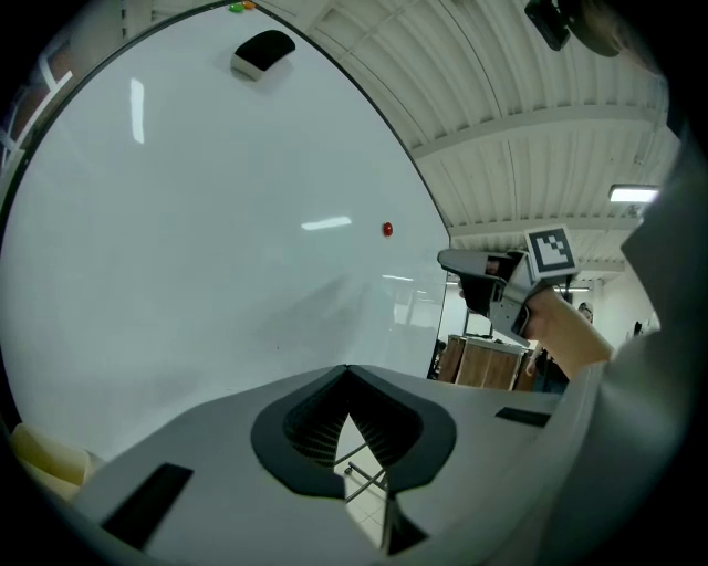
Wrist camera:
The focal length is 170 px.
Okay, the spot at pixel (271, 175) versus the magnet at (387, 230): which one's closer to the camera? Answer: the spot at pixel (271, 175)
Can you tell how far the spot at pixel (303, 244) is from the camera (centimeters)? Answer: roughly 21.5 cm
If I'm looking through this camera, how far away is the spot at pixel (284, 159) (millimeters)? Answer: roughly 180 mm
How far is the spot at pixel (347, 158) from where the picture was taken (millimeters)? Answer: roughly 259 mm
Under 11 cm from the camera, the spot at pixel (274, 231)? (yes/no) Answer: no
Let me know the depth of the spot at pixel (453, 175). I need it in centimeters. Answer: roughly 163.5 cm
